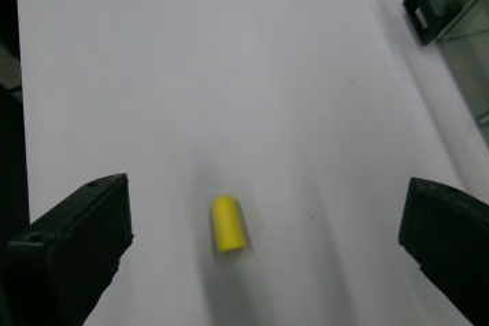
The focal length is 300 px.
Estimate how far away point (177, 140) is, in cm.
15.0
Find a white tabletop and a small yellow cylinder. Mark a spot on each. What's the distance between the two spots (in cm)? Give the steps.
White tabletop: pixel (219, 82), depth ≈ 15.7 cm
Small yellow cylinder: pixel (229, 223), depth ≈ 12.6 cm
Difference across the image ≈ 6.8 cm
Depth difference = 15.7 - 12.6 = 3.1 cm
Total distance = √(difference across the image² + depth difference²) = √(6.8² + 3.1²) = 7.5 cm
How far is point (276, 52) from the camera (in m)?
0.160
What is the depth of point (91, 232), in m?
0.069
